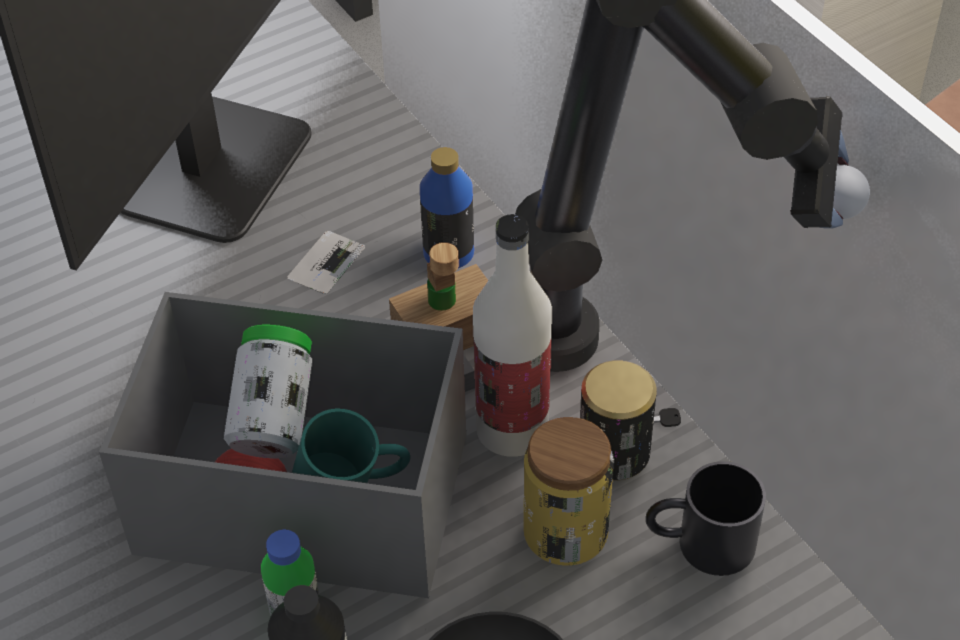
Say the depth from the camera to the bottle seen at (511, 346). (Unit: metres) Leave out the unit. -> 1.56
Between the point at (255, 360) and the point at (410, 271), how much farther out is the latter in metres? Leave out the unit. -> 0.34
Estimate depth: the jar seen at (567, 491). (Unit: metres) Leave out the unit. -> 1.51
